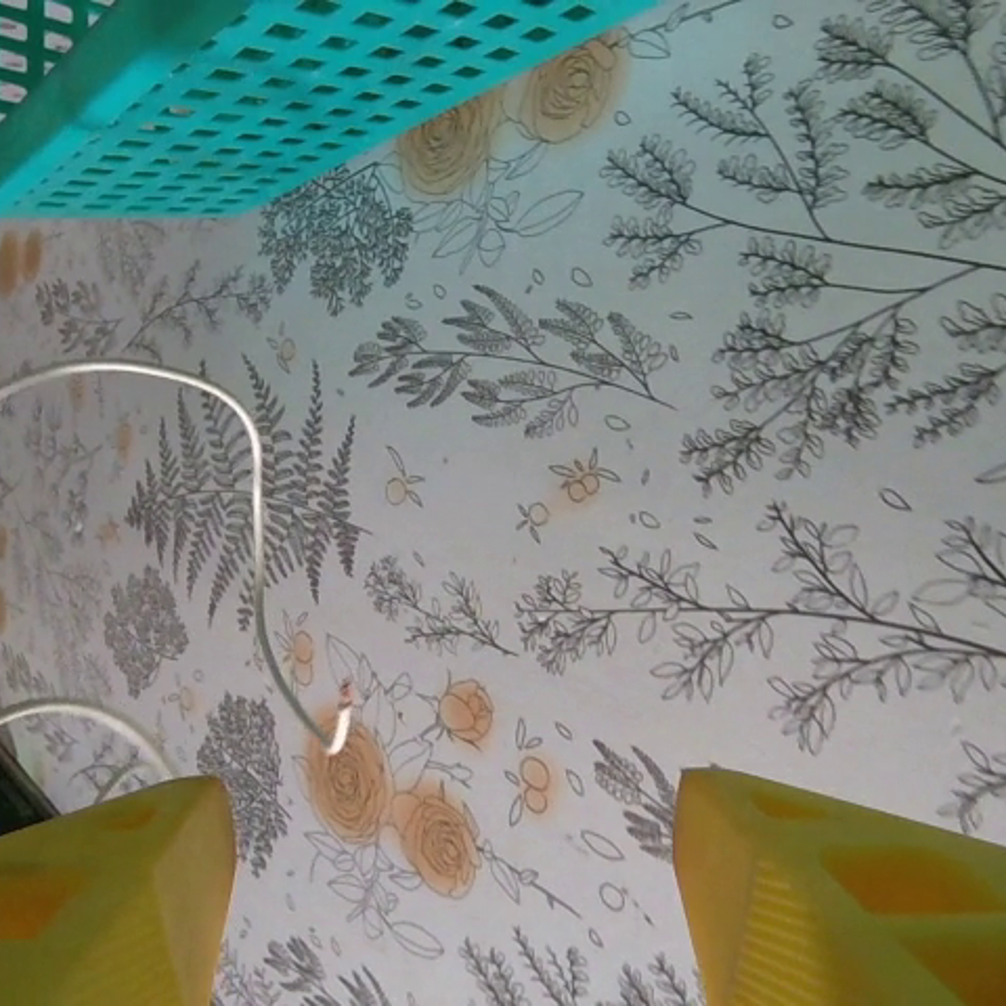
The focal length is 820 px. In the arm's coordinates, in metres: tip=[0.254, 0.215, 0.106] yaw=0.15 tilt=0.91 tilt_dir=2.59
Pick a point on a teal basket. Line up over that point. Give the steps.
Teal basket: pixel (189, 116)
Where the gripper would land: (786, 710)
Error right in the picture: about -0.095 m
Error up in the picture: about 0.133 m
Picture right, in the arm's axes = (cos(yaw), sin(yaw)) = (cos(0.15), sin(0.15)) = (0.989, 0.149)
Picture up, in the arm's axes = (-sin(yaw), cos(yaw)) = (-0.149, 0.989)
Move = error right * picture right + error up * picture up = -0.095 * (0.989, 0.149) + 0.133 * (-0.149, 0.989) = (-0.114, 0.117) m
Target = tip + move = (0.254, 0.215) + (-0.114, 0.117) = (0.140, 0.332) m
Distance to move = sqrt((-0.114)^2 + 0.117^2) = 0.163 m
Lined up already (within 0.02 m)? 0.163 >= 0.02, so no
